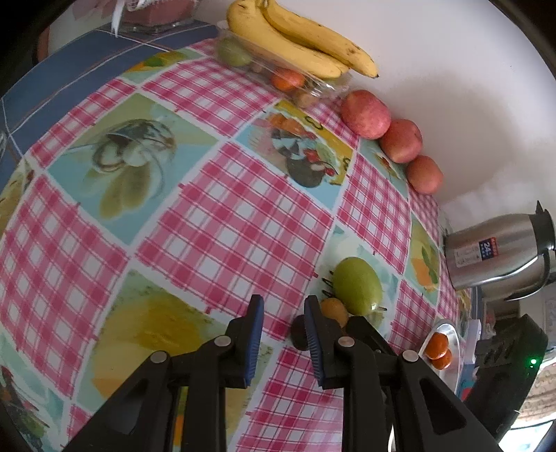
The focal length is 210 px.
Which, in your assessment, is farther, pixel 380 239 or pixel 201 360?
pixel 380 239

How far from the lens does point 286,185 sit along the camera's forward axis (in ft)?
0.603

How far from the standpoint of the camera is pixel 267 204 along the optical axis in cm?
17.1

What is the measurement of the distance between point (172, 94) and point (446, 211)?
554mm

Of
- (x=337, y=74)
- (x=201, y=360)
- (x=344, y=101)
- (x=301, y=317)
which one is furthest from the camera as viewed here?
(x=344, y=101)

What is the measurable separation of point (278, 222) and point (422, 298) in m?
0.238

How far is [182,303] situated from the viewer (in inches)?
4.80

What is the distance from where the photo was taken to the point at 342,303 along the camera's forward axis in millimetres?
160

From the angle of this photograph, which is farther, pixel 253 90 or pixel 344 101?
pixel 344 101

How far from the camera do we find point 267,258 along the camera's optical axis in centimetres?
15.9

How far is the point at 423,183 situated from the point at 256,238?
31.2 cm

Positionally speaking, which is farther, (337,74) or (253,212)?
(337,74)

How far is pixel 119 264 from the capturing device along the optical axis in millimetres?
108

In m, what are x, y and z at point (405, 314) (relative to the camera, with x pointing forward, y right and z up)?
(0.223, 0.153, -0.087)

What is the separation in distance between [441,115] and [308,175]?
0.980 feet

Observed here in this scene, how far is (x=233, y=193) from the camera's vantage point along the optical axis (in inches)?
6.27

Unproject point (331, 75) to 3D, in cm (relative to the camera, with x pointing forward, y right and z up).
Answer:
(19.4, 6.1, 20.6)

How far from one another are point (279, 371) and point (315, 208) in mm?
142

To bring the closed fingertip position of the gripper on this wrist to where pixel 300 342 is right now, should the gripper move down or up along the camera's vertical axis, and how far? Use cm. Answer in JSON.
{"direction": "down", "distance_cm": 3.6}

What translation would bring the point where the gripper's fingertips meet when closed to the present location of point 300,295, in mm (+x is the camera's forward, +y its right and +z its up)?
(34, 15, -5)

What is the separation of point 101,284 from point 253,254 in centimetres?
11.2

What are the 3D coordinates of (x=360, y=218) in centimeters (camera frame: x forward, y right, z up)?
(21.9, 8.5, 2.9)

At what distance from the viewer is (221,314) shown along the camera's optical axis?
13.3cm

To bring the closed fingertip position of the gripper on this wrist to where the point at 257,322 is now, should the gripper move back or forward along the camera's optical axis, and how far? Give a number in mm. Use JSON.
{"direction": "back", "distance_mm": 39}

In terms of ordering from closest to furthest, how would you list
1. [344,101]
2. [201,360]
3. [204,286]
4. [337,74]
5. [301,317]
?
[201,360] < [204,286] < [301,317] < [337,74] < [344,101]

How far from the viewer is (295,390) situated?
14.0 centimetres

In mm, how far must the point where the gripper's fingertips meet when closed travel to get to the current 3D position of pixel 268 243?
49
